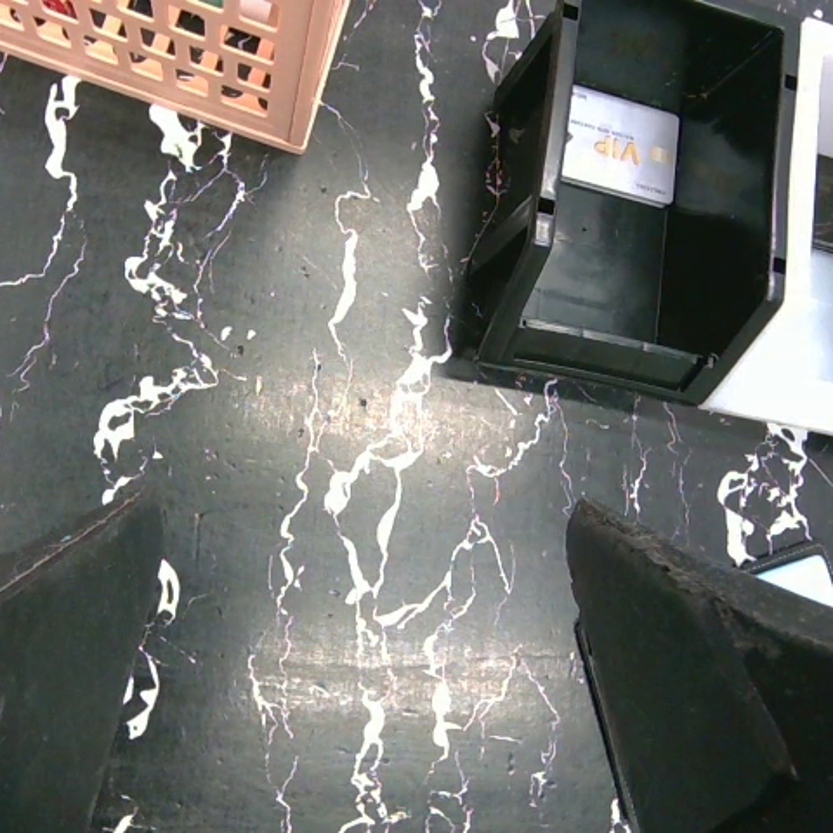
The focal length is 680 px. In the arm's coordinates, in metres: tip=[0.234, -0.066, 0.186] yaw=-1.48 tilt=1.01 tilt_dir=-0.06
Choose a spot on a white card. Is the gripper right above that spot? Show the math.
White card: at (620, 148)
Going straight down, the gripper lands at: (286, 504)
Error right in the picture ≈ 0.177 m
Error up in the picture ≈ 0.191 m
Picture right, in the arm's axes = (cos(yaw), sin(yaw)) = (cos(-1.48), sin(-1.48)) = (0.091, -0.996)
Picture up, in the arm's axes = (-sin(yaw), cos(yaw)) = (0.996, 0.091)
Move = error right · picture right + error up · picture up = 0.177 · (0.091, -0.996) + 0.191 · (0.996, 0.091) = (0.206, -0.159) m
Target = tip + move = (0.234, -0.066) + (0.206, -0.159) = (0.440, -0.225) m
Distance to move = √(0.206² + (-0.159)²) = 0.260 m
Lined up (within 0.02 m)? 0.260 ≥ 0.02, so no
